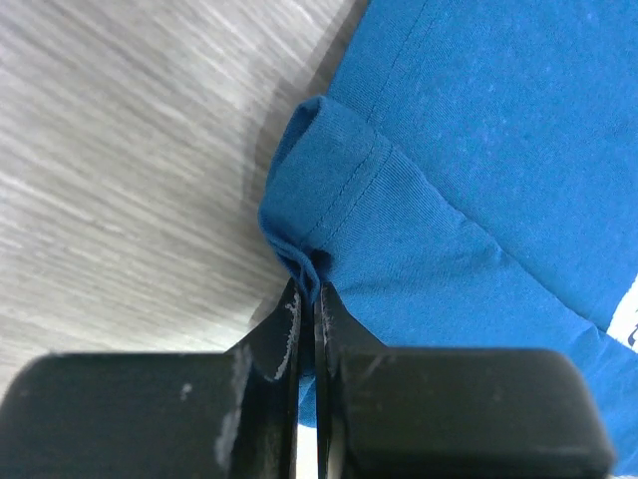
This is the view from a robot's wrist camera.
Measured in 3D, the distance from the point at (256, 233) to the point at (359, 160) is 0.046 m.
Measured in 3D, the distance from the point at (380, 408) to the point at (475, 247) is 0.168 m.
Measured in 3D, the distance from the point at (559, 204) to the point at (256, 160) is 0.166 m.
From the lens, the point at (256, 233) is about 0.139 m away.
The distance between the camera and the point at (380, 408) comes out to 0.033 m.
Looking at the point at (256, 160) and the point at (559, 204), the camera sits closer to the point at (256, 160).
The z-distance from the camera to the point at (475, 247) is 0.186 m.
